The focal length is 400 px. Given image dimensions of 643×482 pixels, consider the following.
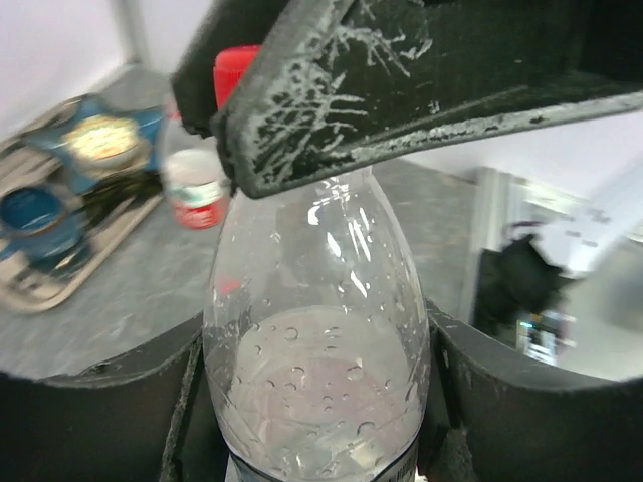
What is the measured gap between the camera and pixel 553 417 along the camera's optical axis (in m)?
0.048

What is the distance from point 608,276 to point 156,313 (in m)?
0.684

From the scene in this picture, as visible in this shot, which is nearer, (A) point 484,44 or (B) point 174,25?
(A) point 484,44

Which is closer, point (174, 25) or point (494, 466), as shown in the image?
point (494, 466)

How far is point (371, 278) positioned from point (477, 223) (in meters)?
0.621

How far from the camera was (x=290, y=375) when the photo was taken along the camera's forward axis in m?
0.079

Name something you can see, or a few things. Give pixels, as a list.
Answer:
- clear bottle (322,331)

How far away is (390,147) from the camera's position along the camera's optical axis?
6.4 cm

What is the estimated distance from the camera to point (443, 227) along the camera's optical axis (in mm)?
640

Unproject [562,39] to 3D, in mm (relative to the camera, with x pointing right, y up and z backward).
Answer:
(42, 36, -70)

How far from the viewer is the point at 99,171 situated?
56.6cm

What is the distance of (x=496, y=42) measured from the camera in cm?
6.5

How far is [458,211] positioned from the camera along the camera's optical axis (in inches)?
26.29

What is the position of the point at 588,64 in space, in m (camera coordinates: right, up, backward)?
(0.048, 0.033, -0.072)

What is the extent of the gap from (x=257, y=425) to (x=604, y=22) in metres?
0.101

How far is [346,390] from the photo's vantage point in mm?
80

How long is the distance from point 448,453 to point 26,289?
0.549 metres

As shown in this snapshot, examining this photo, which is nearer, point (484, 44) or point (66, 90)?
point (484, 44)
